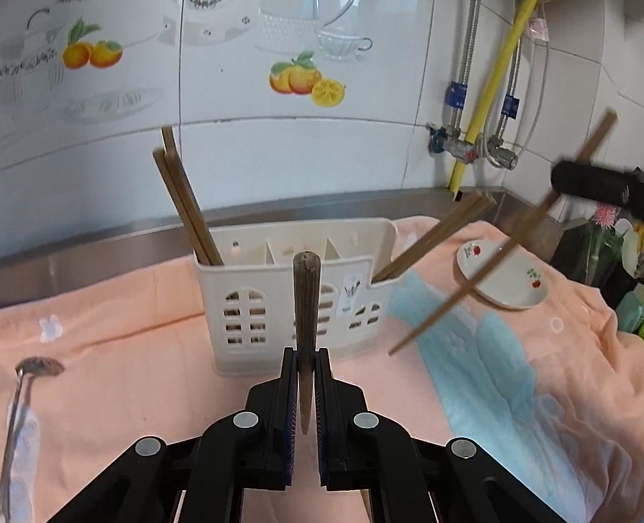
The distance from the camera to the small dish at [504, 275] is 513 mm.
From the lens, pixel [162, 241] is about 327 mm away.
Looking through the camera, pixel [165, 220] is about 332 mm away.
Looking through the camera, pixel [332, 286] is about 272 mm away.
